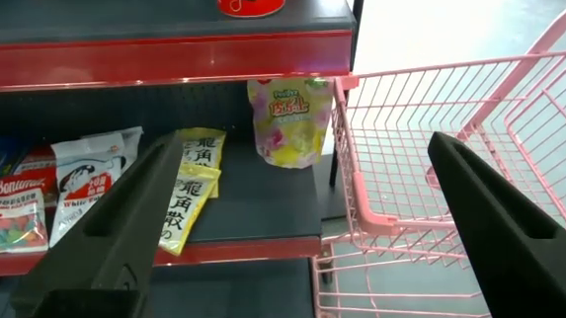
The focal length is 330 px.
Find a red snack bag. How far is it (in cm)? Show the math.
Position in the image: (16, 235)
Endpoints: (12, 252), (19, 175)
Size in pixels = √((19 - 12)² + (252 - 175)²) = 77 px
Physical size ≈ 15.4 cm
Depth = focal length × physical size / size in pixels = 330 × 15.4 / 77 = 66.0 cm
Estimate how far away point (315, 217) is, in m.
0.636
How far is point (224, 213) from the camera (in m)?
0.647
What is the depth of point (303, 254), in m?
0.628
